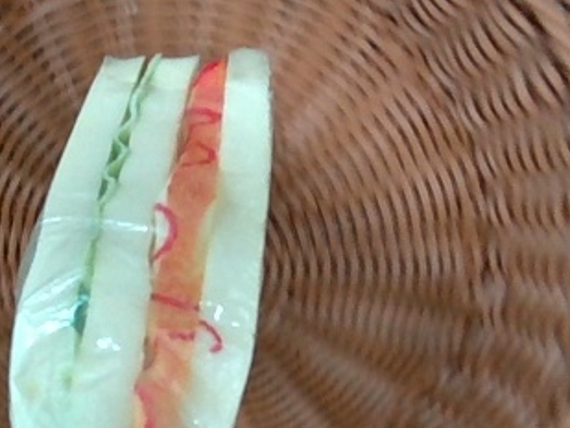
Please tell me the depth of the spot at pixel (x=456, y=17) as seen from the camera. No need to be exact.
23 centimetres
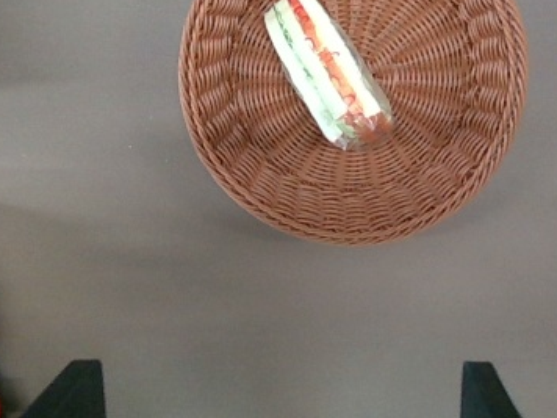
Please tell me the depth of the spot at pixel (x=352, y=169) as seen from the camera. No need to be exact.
57 centimetres
